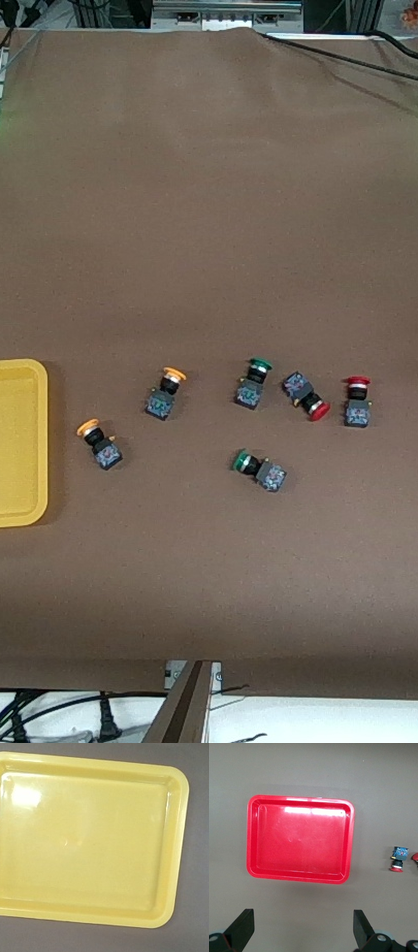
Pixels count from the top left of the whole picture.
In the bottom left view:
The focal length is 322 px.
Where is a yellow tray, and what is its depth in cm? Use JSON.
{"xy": [81, 839], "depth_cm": 55.1}
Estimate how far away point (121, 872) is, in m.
0.559
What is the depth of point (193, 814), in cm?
54.5
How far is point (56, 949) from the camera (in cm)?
57.9
